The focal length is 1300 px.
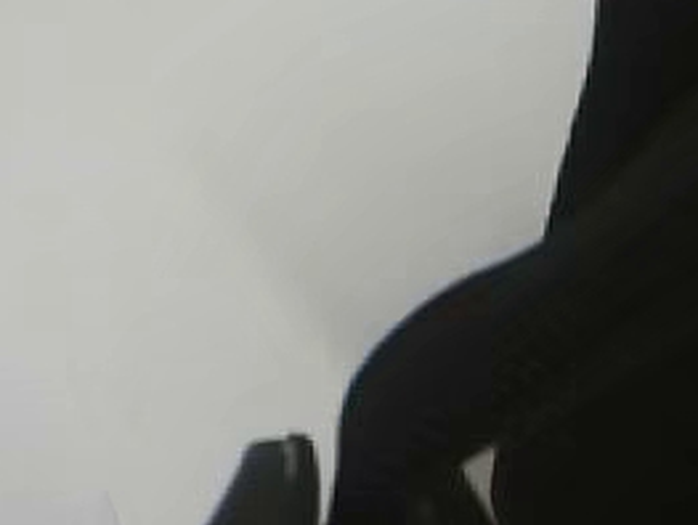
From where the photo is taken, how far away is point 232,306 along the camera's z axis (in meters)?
0.347

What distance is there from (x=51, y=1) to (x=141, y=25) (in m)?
0.034

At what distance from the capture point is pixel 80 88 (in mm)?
402

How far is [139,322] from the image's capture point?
34.5 centimetres

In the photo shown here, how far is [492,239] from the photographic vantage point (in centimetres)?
35.9

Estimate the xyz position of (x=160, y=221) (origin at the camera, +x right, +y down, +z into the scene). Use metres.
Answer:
(-0.053, -0.012, 0.367)

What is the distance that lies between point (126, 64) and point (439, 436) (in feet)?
1.052

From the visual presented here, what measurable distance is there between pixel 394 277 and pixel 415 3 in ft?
0.370

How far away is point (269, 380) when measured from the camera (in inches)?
13.09

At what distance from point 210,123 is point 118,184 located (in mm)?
35

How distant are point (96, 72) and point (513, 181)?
136mm

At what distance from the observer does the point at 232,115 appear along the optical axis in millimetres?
392

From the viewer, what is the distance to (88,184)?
0.377 meters

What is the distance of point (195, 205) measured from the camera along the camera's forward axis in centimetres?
37.1

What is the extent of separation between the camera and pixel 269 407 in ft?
1.074

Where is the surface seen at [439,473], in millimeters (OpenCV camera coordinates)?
(7, 17, 107)

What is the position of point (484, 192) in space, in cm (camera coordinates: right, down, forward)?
(3.9, -2.0, 37.1)

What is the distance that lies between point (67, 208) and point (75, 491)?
92 mm
